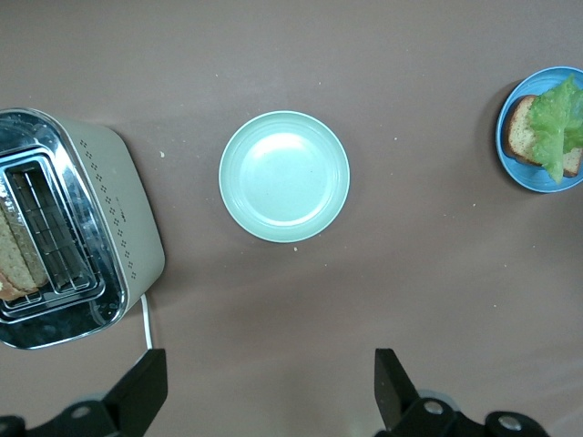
Question: image from the wrist: is it up or down to get on the blue plate located at column 284, row 172
a) up
b) down
Answer: a) up

Question: Vertical misalignment, gripper frame, to the toaster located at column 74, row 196: how much and which way?
a) up 0.072 m
b) down 0.072 m
Answer: a) up 0.072 m

Question: Is the toaster leftward or rightward of the gripper?
a) left
b) right
Answer: a) left

